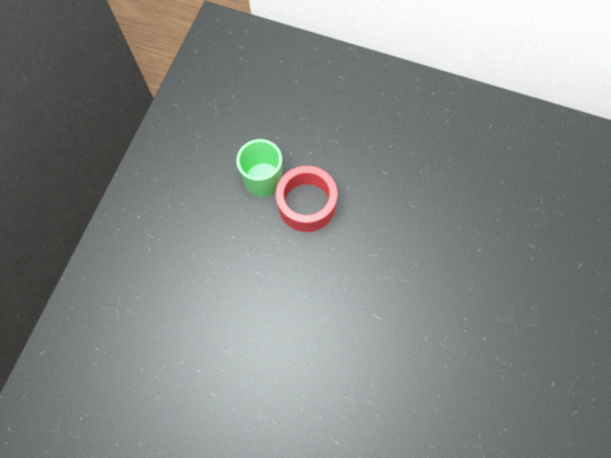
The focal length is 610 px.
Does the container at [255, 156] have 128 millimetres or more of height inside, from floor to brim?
no

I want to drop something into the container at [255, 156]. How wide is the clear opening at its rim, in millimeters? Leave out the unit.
65

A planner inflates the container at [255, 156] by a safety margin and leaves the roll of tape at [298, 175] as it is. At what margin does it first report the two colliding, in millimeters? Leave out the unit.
5

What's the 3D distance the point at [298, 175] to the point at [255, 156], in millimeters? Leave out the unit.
85

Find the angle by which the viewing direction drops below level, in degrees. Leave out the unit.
70

